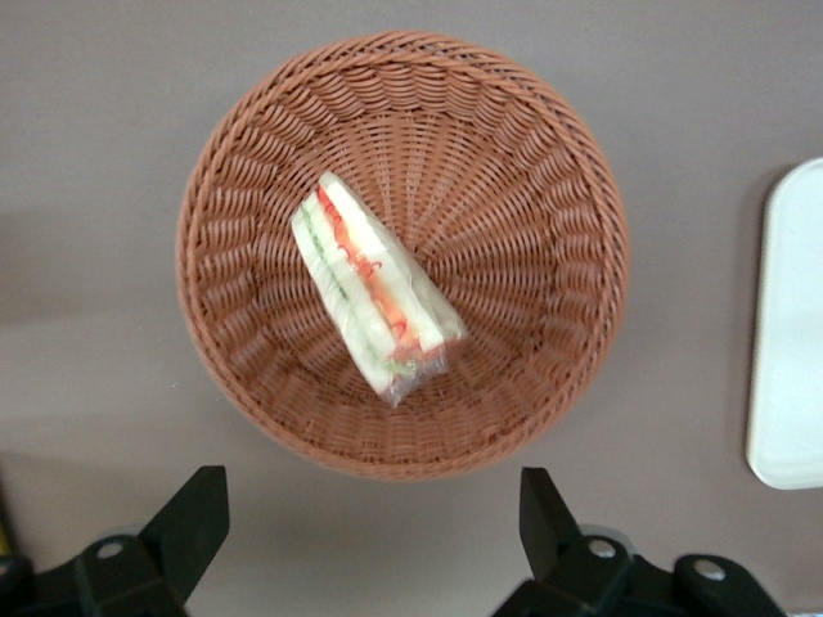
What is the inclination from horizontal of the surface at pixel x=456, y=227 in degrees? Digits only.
12
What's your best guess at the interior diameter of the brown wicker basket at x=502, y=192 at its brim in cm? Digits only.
27.2
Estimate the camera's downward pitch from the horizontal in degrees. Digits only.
75
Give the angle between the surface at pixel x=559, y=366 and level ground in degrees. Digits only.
61
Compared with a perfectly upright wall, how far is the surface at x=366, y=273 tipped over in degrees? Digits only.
44
